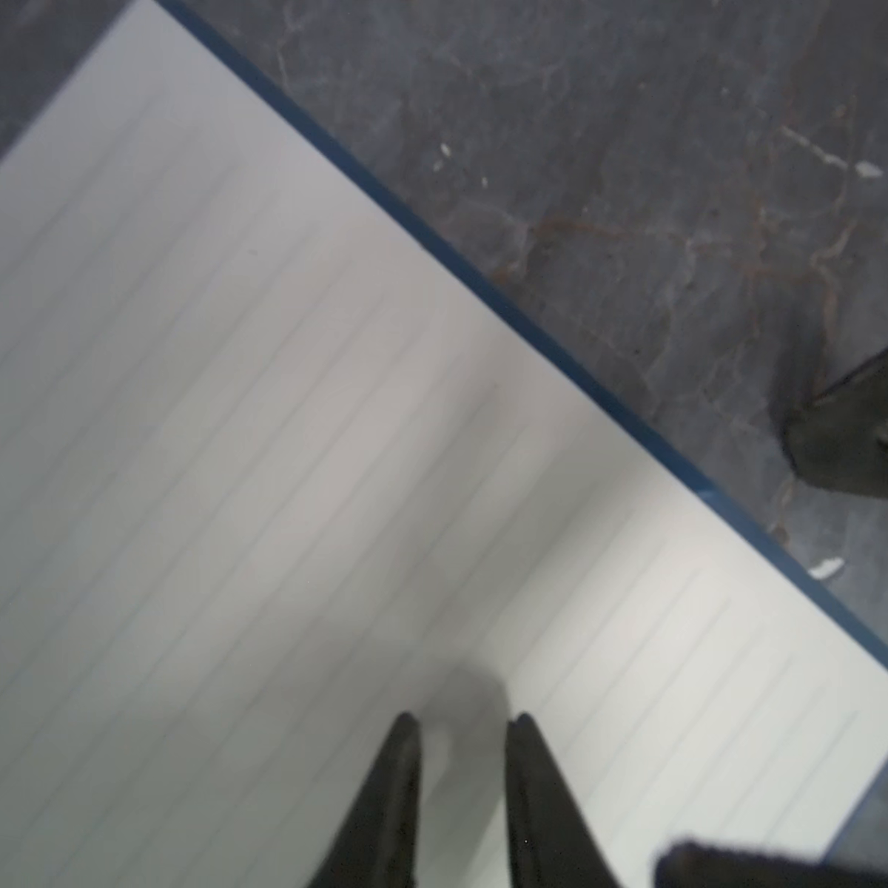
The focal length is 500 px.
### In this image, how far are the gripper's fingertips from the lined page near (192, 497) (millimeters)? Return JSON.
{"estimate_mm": 67}

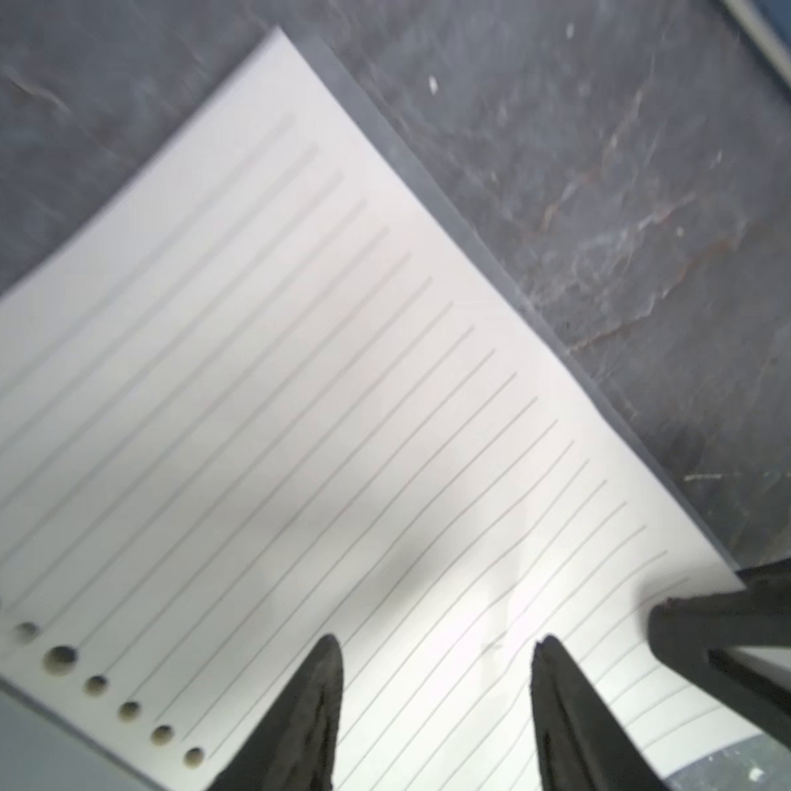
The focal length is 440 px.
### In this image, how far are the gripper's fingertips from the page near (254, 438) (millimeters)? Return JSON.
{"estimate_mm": 67}

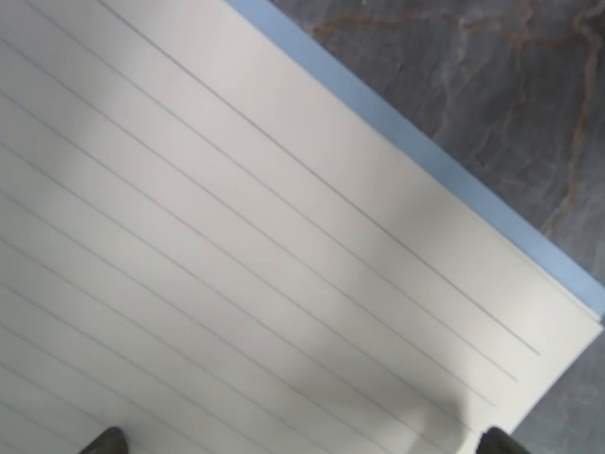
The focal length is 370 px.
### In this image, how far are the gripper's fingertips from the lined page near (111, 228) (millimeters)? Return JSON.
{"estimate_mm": 69}

